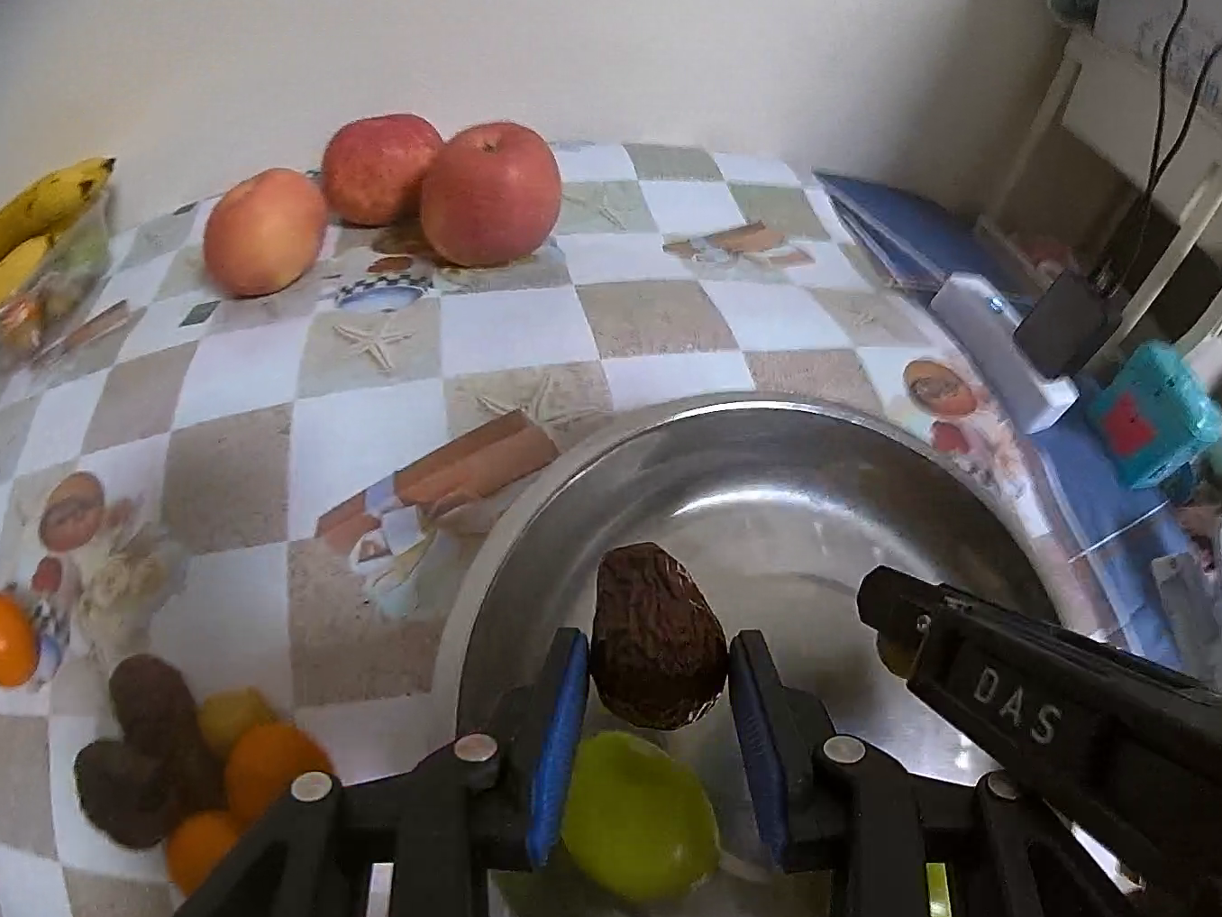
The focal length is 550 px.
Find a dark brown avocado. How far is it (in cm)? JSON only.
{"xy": [657, 639], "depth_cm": 11.3}
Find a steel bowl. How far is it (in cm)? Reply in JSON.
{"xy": [824, 441], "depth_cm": 21.0}
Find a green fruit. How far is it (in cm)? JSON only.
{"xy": [639, 820], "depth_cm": 12.1}
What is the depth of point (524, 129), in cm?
23.6
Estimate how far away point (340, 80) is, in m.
0.26
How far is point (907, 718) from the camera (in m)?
0.18
